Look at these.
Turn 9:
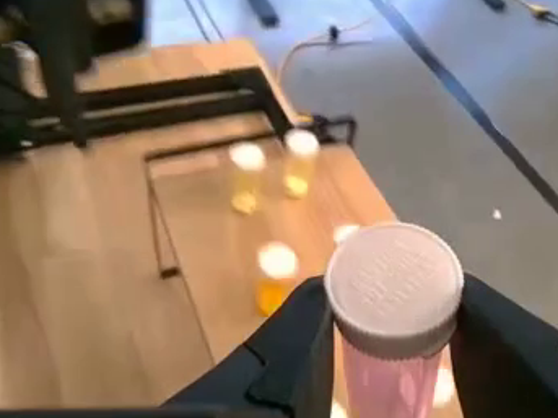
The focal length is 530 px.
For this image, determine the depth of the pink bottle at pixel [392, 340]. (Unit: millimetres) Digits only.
89
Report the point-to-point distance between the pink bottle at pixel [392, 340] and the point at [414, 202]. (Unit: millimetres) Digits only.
1802
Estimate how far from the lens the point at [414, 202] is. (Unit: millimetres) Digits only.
1830
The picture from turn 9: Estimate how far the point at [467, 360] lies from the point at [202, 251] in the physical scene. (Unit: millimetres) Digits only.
363
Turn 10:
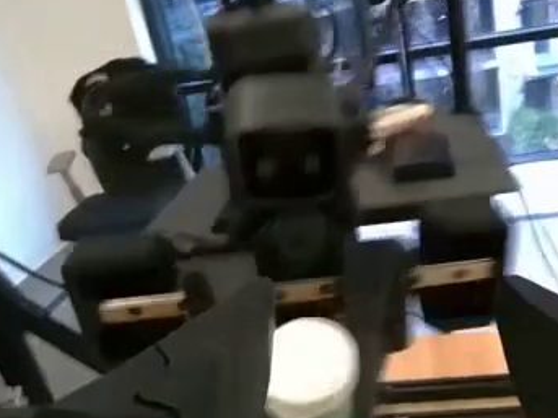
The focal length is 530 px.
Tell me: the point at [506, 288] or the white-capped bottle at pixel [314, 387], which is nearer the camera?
point at [506, 288]
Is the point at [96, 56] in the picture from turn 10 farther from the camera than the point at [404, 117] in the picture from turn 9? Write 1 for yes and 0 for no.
1
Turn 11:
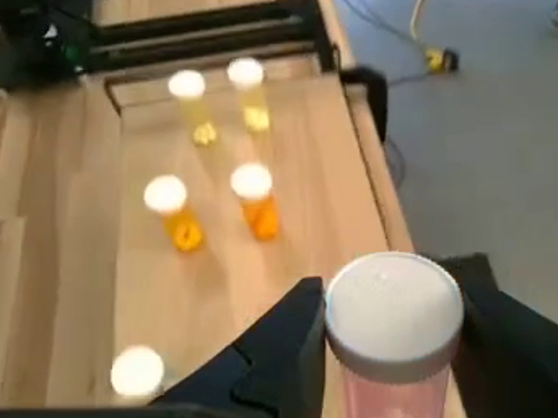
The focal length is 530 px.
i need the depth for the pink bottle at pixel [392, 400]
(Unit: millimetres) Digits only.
93
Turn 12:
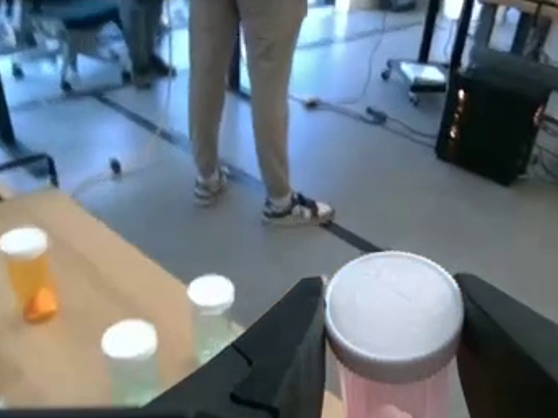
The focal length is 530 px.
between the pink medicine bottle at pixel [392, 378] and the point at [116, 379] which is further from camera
point at [116, 379]
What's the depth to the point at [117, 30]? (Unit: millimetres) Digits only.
3785
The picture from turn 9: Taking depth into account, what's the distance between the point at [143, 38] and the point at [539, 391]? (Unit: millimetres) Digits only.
284
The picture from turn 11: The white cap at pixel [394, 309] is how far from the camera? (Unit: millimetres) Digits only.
92
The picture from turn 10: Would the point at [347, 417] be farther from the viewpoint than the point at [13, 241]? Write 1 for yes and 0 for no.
0
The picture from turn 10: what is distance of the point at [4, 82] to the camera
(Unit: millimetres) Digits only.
3150
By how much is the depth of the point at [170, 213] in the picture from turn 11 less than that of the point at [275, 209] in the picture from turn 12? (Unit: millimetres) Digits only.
1856
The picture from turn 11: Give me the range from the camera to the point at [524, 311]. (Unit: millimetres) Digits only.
82
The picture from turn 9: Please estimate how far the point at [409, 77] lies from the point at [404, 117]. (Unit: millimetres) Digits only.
294
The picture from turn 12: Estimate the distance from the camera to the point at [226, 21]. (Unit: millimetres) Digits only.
1885
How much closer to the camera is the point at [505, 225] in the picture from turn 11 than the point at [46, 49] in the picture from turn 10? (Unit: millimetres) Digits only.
1780
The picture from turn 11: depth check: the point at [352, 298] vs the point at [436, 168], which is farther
point at [436, 168]
